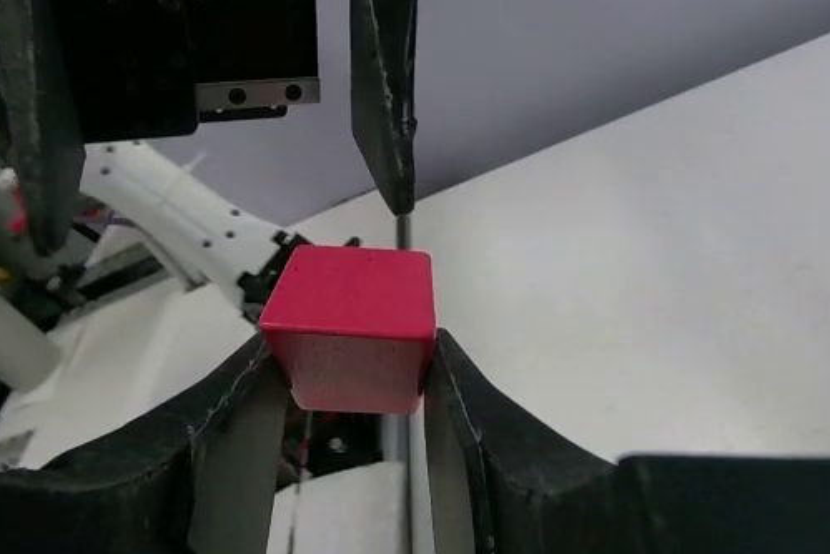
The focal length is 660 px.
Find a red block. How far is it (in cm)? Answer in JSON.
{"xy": [346, 326], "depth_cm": 10.8}
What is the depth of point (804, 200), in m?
0.513
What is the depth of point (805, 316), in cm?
44.0
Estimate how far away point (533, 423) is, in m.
0.090
